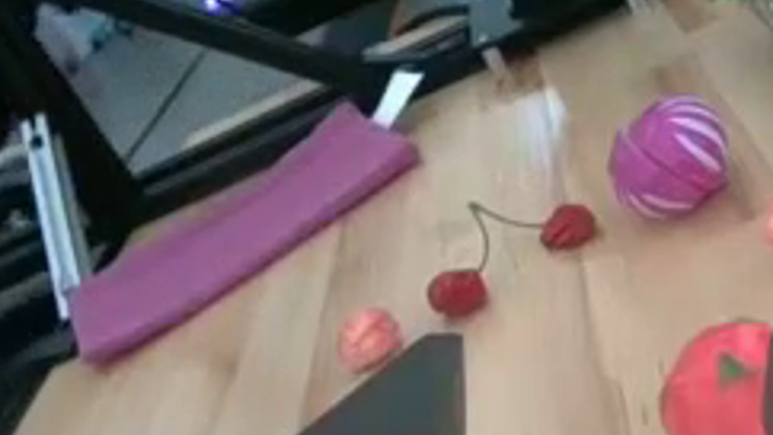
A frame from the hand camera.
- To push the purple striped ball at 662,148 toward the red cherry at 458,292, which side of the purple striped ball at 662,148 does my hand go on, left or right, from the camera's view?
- right
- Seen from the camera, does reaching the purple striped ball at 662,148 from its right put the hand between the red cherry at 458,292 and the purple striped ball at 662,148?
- no
